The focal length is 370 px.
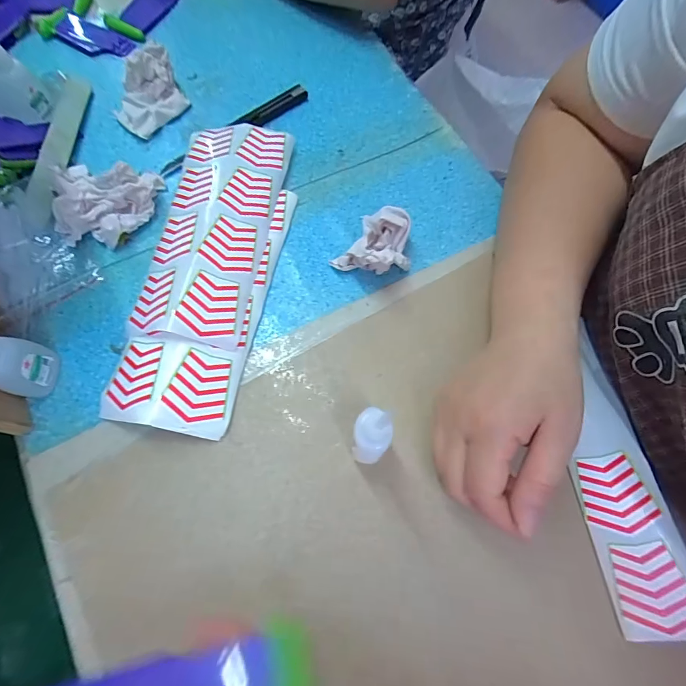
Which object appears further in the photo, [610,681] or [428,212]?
[428,212]

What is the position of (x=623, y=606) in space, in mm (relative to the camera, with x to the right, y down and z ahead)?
(175, 164, 234)

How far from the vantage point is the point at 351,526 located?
0.814ft

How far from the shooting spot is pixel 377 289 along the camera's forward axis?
0.312 metres

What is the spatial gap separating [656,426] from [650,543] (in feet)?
0.237

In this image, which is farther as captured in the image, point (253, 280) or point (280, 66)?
point (280, 66)

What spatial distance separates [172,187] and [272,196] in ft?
0.306

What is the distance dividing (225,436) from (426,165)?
0.994ft

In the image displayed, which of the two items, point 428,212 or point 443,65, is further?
point 443,65

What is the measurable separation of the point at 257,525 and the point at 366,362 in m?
0.135

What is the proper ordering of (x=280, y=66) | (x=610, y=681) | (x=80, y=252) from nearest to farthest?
(x=610, y=681) → (x=80, y=252) → (x=280, y=66)

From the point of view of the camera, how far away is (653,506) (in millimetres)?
238

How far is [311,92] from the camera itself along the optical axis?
386 millimetres

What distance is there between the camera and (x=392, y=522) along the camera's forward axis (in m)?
0.249

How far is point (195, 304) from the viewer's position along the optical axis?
26.8cm

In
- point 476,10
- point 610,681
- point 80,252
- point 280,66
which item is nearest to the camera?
point 610,681

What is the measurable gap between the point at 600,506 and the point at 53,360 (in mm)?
393

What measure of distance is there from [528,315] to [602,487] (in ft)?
0.420

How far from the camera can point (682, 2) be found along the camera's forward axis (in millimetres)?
200

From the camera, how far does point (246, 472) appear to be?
0.256 m

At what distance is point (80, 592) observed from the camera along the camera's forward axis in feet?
0.752

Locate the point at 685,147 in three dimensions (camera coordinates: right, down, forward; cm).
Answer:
(17.6, -10.1, 19.3)

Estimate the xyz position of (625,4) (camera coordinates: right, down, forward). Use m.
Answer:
(0.185, -0.222, 0.246)
